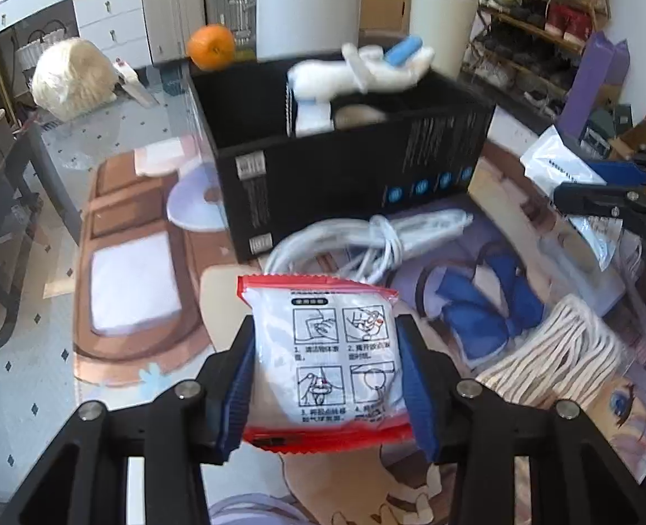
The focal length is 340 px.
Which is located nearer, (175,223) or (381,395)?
(381,395)

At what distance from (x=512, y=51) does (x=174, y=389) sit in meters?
1.81

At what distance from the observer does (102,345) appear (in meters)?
0.15

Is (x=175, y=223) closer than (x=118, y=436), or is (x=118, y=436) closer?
(x=118, y=436)

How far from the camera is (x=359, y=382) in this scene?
101 millimetres

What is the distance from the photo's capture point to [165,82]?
397 mm

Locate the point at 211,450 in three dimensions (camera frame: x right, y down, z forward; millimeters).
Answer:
(-25, 43, 67)

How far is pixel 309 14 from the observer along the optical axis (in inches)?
13.16

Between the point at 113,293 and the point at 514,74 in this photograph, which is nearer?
the point at 113,293

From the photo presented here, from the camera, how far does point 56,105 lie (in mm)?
285

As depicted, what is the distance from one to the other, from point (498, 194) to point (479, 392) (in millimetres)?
212

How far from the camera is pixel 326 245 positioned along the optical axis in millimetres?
168

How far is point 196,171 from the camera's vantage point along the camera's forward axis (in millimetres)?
245

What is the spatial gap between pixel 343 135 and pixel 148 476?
0.15 meters

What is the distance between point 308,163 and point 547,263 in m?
0.17

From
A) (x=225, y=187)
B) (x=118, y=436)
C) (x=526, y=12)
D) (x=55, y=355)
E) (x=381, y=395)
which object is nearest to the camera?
(x=118, y=436)

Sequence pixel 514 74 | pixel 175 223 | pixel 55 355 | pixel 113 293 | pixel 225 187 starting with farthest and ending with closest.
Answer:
pixel 514 74 > pixel 55 355 > pixel 175 223 > pixel 113 293 > pixel 225 187

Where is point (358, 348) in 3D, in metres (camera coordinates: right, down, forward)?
(0.011, 0.028, 0.107)

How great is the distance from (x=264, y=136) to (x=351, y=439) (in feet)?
0.77

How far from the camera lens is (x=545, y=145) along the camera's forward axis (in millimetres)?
173

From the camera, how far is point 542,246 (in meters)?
0.21

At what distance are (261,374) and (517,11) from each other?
177.7 centimetres

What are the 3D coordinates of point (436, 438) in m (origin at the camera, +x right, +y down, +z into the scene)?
(0.025, 0.041, 0.068)
